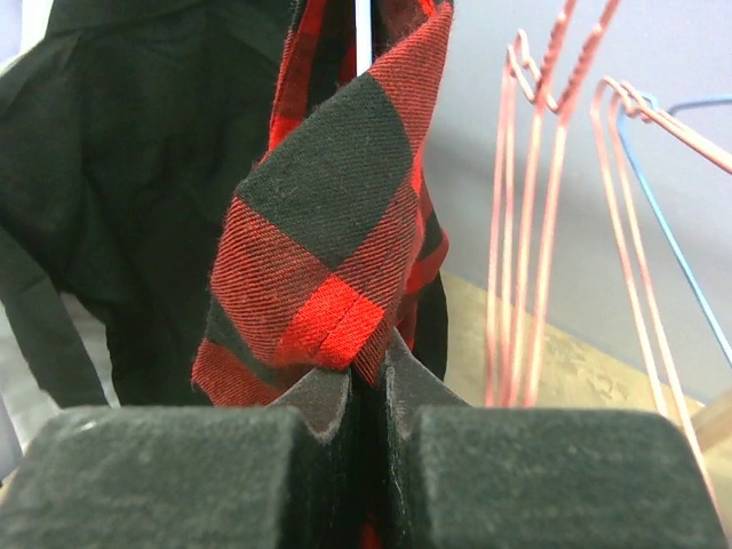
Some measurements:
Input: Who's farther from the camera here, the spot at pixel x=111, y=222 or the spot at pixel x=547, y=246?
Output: the spot at pixel x=547, y=246
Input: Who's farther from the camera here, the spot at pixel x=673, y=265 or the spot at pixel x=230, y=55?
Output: the spot at pixel x=673, y=265
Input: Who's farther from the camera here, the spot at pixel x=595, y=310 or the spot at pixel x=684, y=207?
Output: the spot at pixel x=595, y=310
